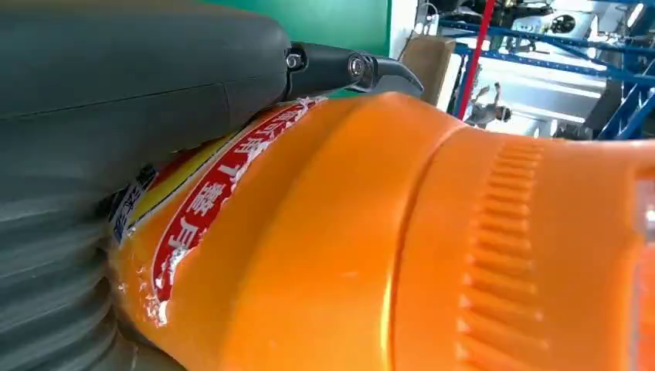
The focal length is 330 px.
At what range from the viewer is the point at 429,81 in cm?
91.4

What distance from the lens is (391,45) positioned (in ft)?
2.618

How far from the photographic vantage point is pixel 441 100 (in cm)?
78.2

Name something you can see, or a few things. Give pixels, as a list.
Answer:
- bottle (401, 255)
